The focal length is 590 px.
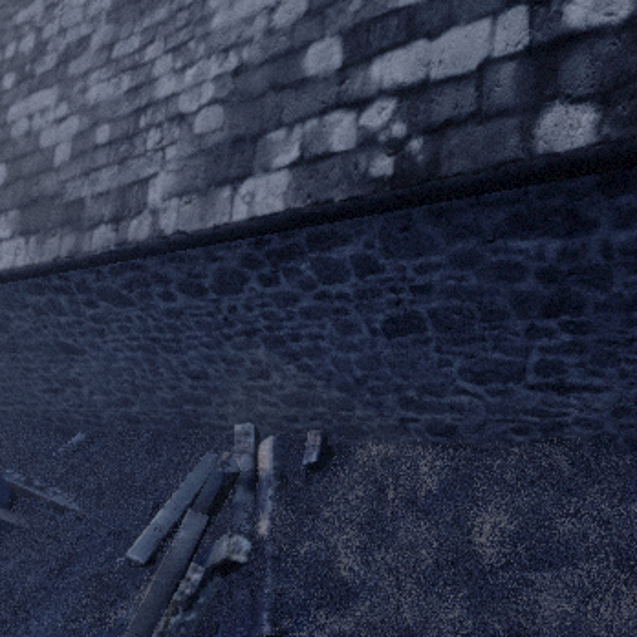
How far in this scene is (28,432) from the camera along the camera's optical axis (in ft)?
32.1

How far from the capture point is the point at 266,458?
5965 mm

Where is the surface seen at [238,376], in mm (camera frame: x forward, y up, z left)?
(6247, -619, 775)

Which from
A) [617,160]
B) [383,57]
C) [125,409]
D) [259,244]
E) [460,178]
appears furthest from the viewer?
[125,409]

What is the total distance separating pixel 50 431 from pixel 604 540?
8.54 metres

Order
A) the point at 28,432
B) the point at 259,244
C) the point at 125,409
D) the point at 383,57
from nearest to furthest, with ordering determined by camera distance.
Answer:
the point at 383,57 < the point at 259,244 < the point at 125,409 < the point at 28,432

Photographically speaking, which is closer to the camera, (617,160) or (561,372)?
(617,160)

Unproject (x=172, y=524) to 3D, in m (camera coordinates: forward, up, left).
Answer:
(5.93, -2.05, 1.39)

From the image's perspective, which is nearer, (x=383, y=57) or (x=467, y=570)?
(x=383, y=57)

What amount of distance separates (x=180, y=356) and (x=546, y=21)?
15.5 ft

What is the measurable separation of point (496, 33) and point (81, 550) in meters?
6.51

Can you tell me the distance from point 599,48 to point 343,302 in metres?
2.56

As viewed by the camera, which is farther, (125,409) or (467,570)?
(125,409)

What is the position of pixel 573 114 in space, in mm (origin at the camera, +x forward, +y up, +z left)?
(3021, 1077, -1361)

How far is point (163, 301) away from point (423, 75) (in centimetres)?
342

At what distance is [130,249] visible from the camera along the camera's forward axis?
17.8 ft

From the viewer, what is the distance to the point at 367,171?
12.6ft

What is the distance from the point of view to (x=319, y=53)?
433cm

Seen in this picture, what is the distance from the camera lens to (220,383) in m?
6.51

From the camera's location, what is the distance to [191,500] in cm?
620

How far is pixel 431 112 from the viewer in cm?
363

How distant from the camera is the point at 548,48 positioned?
3205 millimetres

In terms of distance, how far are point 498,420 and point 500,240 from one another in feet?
5.70
